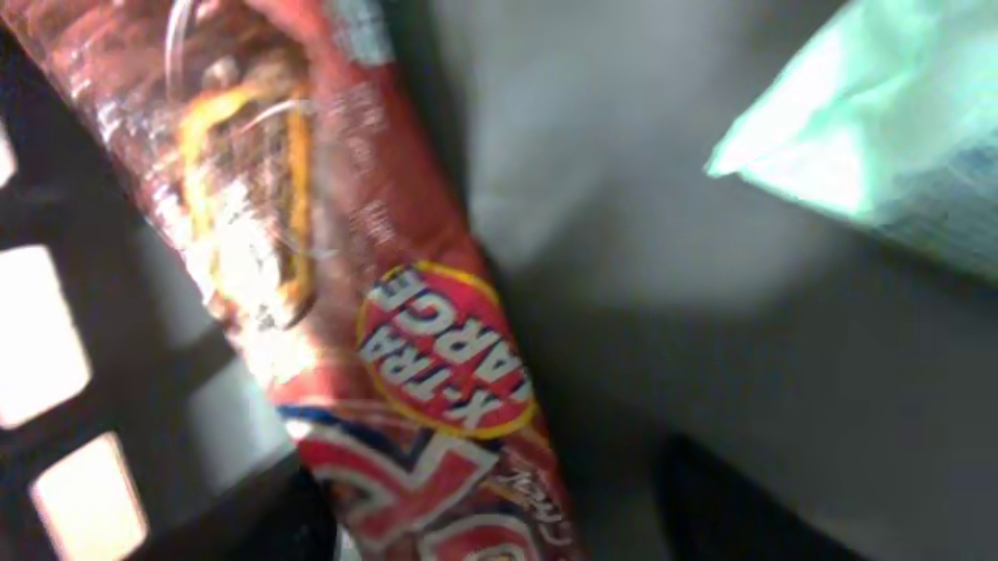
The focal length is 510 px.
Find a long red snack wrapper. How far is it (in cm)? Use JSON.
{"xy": [234, 94], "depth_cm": 6.2}
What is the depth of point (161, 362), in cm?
9.6
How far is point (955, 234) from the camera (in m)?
0.056
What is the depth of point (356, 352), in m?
0.070
